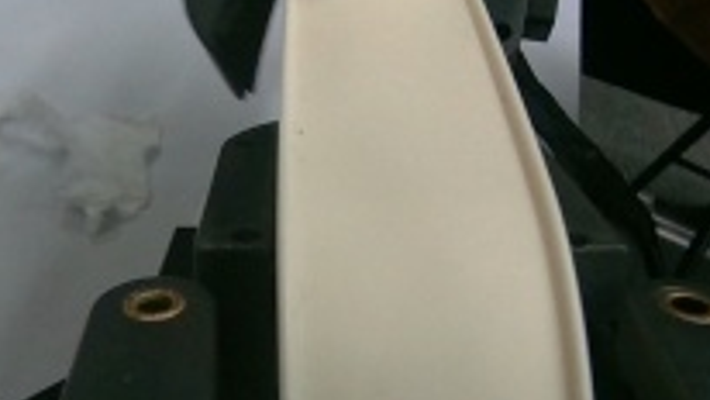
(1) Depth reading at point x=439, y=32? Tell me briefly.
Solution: Relative to the camera, point x=439, y=32 sits at a depth of 3.7in.
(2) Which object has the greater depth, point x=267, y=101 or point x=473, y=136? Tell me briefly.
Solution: Of point x=267, y=101 and point x=473, y=136, the more remote from the camera is point x=267, y=101.
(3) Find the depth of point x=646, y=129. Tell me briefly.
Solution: The camera is separated from point x=646, y=129 by 55.8in.
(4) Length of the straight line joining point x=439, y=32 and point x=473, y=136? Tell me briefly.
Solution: Straight-line distance, point x=439, y=32 to point x=473, y=136: 0.7in.
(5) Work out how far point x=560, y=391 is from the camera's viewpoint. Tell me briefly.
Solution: The distance between the lens and point x=560, y=391 is 2.7in.
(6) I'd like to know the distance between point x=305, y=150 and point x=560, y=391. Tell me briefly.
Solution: Measured point to point, point x=305, y=150 and point x=560, y=391 are 1.4in apart.
